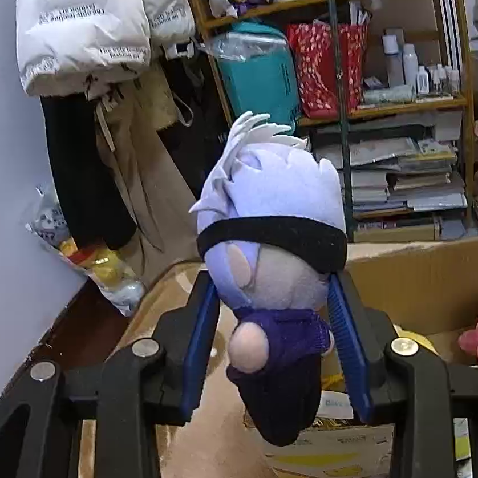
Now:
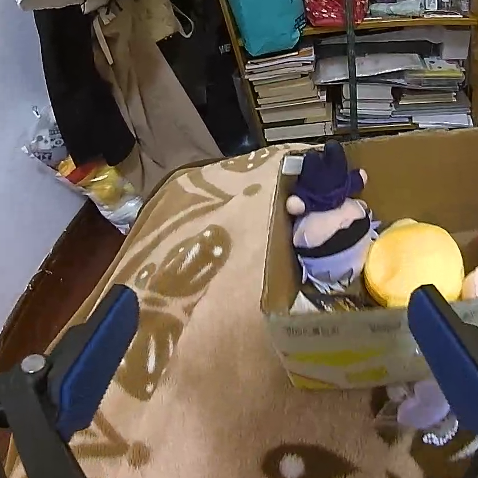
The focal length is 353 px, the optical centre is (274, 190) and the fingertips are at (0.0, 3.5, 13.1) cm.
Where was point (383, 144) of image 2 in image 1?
[365, 264]
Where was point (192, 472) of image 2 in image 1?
out of view
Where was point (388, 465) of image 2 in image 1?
out of view
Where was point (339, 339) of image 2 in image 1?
[312, 447]
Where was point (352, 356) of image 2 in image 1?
[328, 458]
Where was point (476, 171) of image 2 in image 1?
[455, 280]
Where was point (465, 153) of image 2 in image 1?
[445, 264]
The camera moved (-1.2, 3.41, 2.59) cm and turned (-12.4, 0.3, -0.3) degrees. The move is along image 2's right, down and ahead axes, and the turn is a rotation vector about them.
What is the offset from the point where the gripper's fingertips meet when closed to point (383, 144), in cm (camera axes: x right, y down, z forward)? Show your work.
Match in image 1: (365, 264)
Lens distortion: too large to triangulate
Depth by eye ≈ 25.0 cm
Right of the camera ≈ 8.0 cm
Down from the camera ≈ -3.4 cm
From the fingertips = (right, down, depth) - fingertips = (8.0, -3.4, 25.0) - (0.0, 3.5, 13.1) = (8.0, -6.9, 11.9) cm
If I closed now, would that point be between the fingertips? no
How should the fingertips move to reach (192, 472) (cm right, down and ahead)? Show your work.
Match in image 1: out of view, so can't triangulate
Depth by eye ≈ 18.6 cm
Right of the camera ≈ -5.8 cm
Down from the camera ≈ 20.0 cm
From the fingertips = (right, down, depth) - fingertips = (-5.8, 20.0, 18.6) - (0.0, 3.5, 13.1) = (-5.8, 16.5, 5.5) cm
If I closed now, would that point be between the fingertips? no
